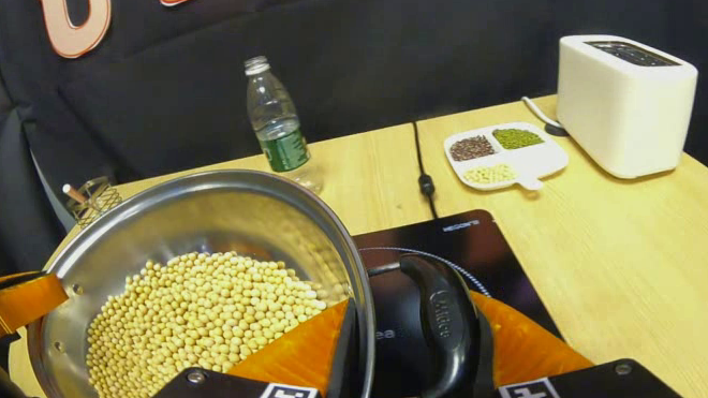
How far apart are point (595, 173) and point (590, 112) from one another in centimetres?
8.9

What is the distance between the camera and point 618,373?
0.06 meters

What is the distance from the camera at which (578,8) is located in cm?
47.1

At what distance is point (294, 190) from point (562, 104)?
0.42 meters

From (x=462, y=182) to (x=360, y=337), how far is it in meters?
0.34

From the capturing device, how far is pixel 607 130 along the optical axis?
1.005 feet

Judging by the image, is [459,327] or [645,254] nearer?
[459,327]

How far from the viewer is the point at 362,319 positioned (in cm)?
14.0

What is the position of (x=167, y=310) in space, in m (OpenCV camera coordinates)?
(-0.165, 0.116, 0.253)

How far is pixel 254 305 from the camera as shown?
0.25m

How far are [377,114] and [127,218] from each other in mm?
510

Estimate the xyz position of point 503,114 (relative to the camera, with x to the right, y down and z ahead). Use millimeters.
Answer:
(262, -165, 543)

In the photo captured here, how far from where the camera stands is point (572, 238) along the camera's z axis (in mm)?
293

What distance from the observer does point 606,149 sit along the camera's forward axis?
1.051ft

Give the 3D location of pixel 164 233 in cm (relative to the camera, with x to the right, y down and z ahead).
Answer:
(-18.4, 4.4, 29.5)

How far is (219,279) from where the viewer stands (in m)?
0.28

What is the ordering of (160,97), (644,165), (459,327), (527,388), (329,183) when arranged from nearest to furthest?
(527,388) → (459,327) → (644,165) → (329,183) → (160,97)

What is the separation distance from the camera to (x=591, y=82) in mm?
313

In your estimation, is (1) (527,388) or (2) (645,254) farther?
(2) (645,254)

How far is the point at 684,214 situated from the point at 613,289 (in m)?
0.15

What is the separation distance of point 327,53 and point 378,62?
0.319ft

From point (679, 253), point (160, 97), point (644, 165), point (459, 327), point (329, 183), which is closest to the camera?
point (459, 327)
